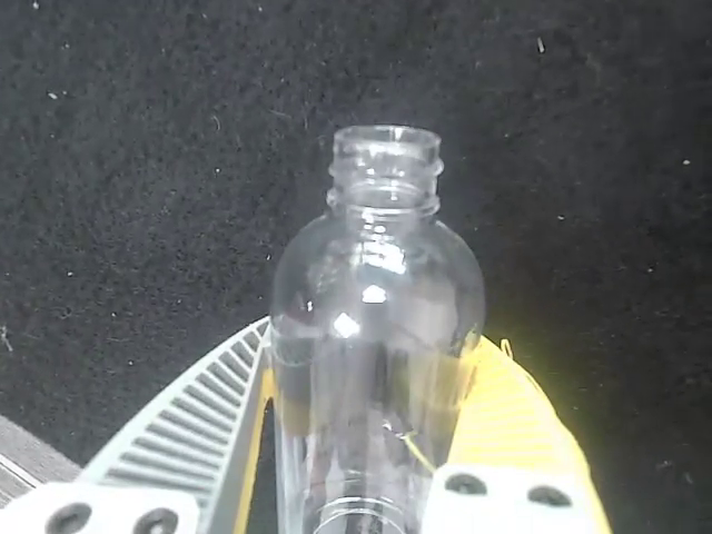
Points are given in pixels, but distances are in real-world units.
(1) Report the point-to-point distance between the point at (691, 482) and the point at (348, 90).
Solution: 5.6 inches
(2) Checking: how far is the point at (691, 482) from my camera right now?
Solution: 5.5 inches
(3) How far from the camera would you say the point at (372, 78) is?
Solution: 4.9 inches
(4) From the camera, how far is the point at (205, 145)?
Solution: 5.4 inches
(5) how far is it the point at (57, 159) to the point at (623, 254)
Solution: 6.1 inches
